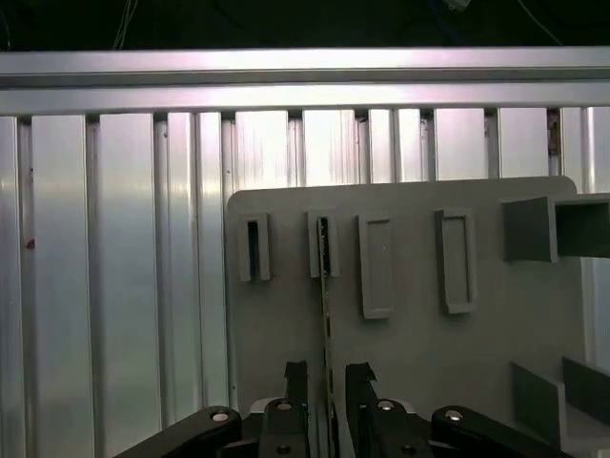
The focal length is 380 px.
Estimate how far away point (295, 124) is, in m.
0.230
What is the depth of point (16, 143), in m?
0.220
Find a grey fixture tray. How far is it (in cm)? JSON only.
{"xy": [458, 324], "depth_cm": 21.8}
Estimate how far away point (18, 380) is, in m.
0.219
